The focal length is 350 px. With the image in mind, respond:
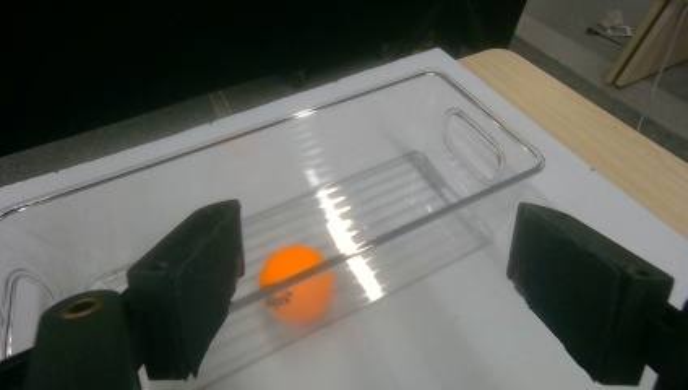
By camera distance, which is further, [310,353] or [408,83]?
[408,83]

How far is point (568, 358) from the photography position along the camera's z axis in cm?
18.8

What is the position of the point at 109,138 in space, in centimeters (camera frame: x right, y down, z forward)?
(-81.9, -20.1, 123.0)

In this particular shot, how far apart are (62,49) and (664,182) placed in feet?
4.460

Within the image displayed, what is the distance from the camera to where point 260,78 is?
1.421 metres

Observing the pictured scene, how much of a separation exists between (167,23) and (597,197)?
48.16 inches

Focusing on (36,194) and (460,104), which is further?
(36,194)

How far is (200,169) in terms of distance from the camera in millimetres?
201

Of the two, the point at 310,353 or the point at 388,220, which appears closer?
the point at 310,353

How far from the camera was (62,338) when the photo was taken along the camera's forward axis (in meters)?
0.053

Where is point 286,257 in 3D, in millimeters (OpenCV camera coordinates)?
(-30, 32, 185)

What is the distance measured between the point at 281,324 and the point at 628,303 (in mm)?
149

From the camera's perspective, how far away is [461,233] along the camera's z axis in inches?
7.50

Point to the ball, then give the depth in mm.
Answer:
(296, 281), 142 mm

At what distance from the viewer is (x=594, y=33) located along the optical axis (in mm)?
1674

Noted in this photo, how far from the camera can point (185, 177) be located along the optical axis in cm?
20.1

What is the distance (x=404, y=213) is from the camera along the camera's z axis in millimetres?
247

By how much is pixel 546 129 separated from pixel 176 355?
35.5 cm
